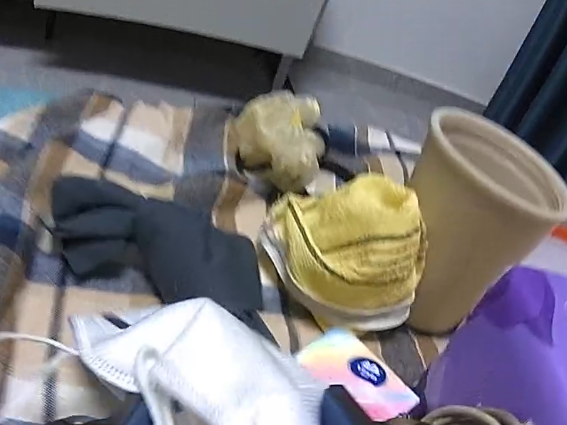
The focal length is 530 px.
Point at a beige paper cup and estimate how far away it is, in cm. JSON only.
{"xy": [491, 196], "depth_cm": 21.7}
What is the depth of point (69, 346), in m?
0.23
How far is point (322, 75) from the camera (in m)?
1.57
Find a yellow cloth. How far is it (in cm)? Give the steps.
Position in the image: (351, 244)
Edge pixels: (288, 265), (424, 227)
Span in pixels = sqrt((424 - 288)^2 + (265 - 227)^2) = 141 px
True span ≈ 6.8 cm
Depth = focal length * true span / span in pixels = 530 * 6.8 / 141 = 25.6 cm
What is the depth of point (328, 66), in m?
1.63
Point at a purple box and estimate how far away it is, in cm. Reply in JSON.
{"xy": [546, 350], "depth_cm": 16.4}
